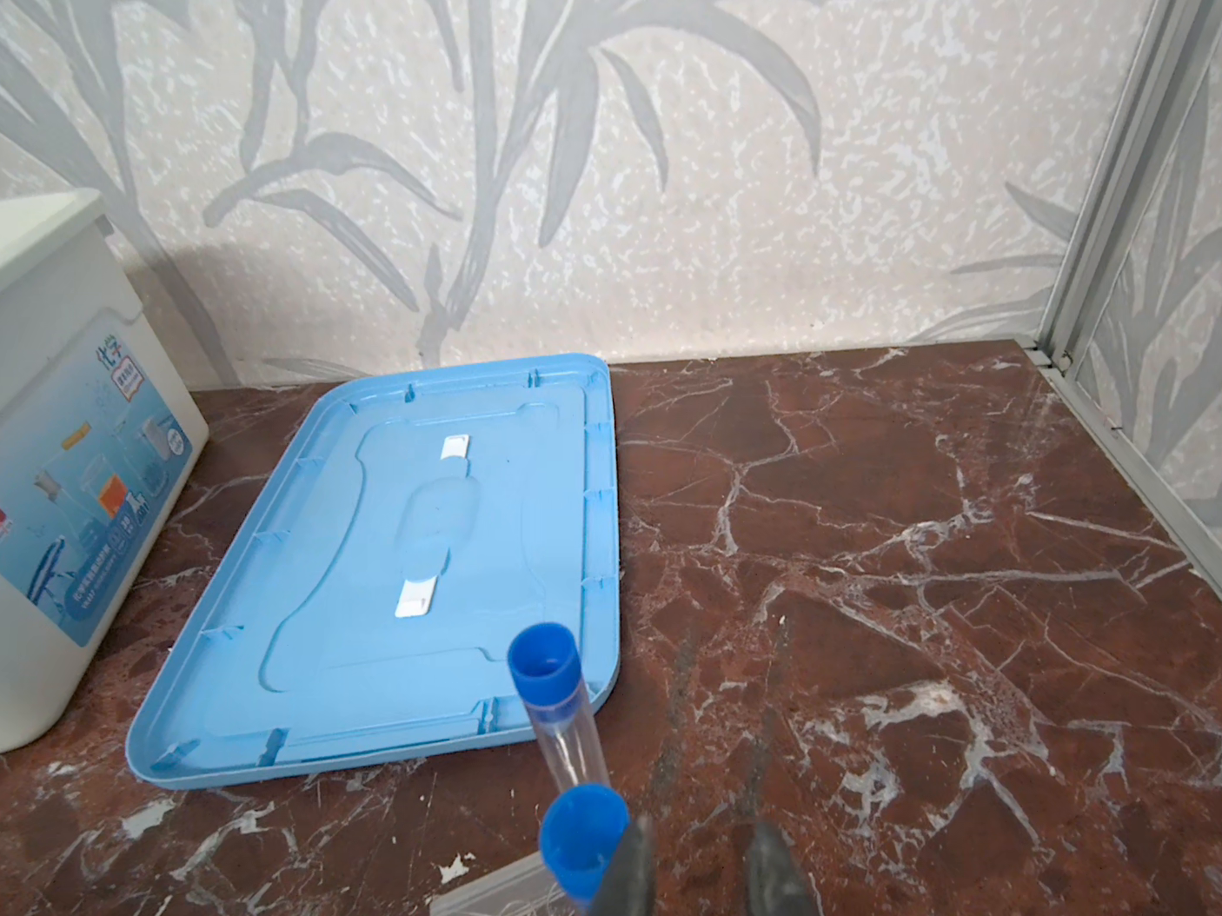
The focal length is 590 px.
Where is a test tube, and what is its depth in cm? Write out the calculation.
Pixel: (542, 655)
Endpoints: (528, 715), (588, 700)
Apparent size = sqrt((588 - 528)**2 + (715 - 700)**2) = 62 px
Physical size ~ 1.4 cm
Depth = focal length * physical size / apparent size = 590 * 1.4 / 62 = 13.3 cm
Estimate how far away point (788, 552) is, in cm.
37.2
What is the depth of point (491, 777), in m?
0.284
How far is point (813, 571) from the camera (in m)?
0.360
